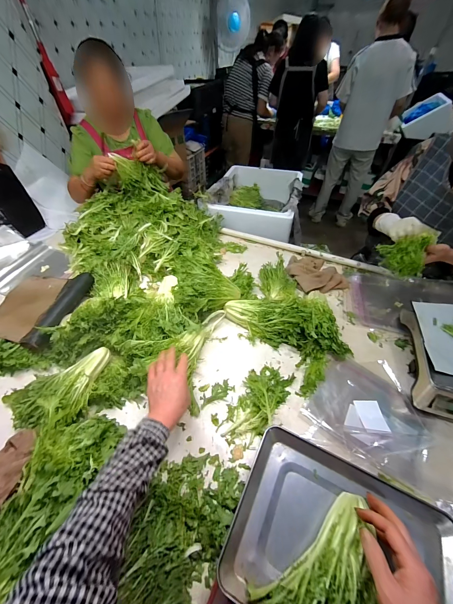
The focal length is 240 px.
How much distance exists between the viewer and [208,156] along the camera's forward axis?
93.67 inches

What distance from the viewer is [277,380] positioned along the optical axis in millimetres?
623

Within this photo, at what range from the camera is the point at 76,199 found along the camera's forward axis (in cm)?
114.6

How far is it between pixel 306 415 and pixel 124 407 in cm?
45.4

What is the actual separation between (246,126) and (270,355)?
2.369 metres

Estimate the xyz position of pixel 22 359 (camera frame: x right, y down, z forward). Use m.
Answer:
(-0.557, 0.158, 0.655)

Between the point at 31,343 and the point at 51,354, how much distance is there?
55mm

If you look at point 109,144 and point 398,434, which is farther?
point 109,144

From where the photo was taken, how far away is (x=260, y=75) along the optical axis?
2.010m

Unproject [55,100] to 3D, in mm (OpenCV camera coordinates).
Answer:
(-813, -956, 1135)

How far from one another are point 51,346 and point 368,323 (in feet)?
3.112

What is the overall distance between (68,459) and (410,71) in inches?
109.94

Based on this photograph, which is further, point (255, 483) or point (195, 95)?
point (195, 95)

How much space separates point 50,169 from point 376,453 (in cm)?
170.5

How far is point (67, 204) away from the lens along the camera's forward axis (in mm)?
1247

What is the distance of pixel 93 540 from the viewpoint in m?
0.283

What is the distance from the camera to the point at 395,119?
2077mm

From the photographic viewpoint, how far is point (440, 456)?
527mm

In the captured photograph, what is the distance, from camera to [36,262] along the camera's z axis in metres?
0.948

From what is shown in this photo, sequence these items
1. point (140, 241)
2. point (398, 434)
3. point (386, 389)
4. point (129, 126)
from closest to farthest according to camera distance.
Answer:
1. point (398, 434)
2. point (386, 389)
3. point (140, 241)
4. point (129, 126)

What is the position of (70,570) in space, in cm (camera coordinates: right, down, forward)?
(-16.8, 29.0, 25.8)

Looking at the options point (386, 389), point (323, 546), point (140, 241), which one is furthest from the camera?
point (140, 241)

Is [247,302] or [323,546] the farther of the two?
[247,302]
